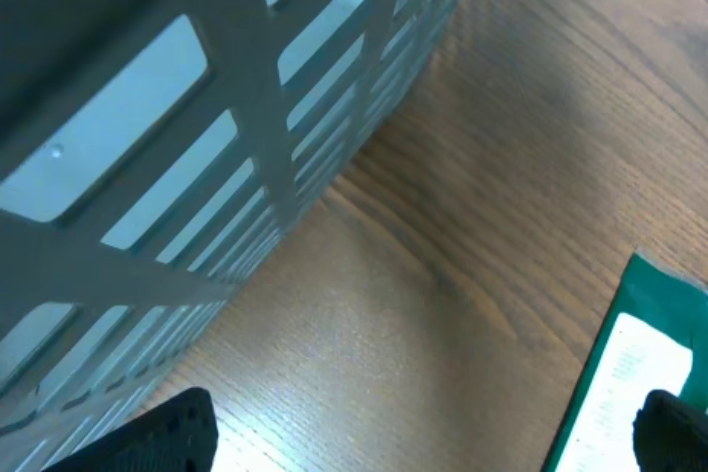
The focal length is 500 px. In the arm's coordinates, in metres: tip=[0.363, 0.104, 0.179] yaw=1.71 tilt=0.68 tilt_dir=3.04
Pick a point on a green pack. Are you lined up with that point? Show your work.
Green pack: pixel (681, 345)
Going straight down, the gripper lands at: (355, 369)
Gap right in the image ≈ 0.198 m
Gap up in the image ≈ 0.015 m
Image right, in the arm's axes = (cos(yaw), sin(yaw)) = (cos(1.71), sin(1.71)) = (-0.139, 0.990)
Image up, in the arm's axes = (-sin(yaw), cos(yaw)) = (-0.990, -0.139)
Move = gap right * image right + gap up * image up = 0.198 * (-0.139, 0.990) + 0.015 * (-0.990, -0.139) = (-0.042, 0.194) m
Target = tip + move = (0.363, 0.104) + (-0.042, 0.194) = (0.321, 0.298) m
Distance to move = sqrt((-0.042)^2 + 0.194^2) = 0.198 m
Lined up (within 0.02 m)? 0.198 >= 0.02, so no
